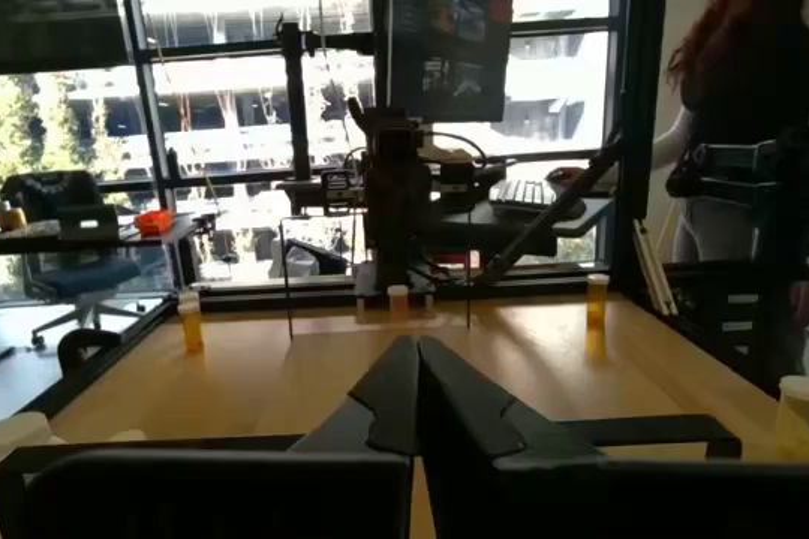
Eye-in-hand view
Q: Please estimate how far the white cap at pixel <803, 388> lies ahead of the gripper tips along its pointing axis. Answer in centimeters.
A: Estimated 21.8 cm.
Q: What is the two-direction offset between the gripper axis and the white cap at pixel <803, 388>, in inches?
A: You'd move 12.5 in to the right and 5.9 in down.
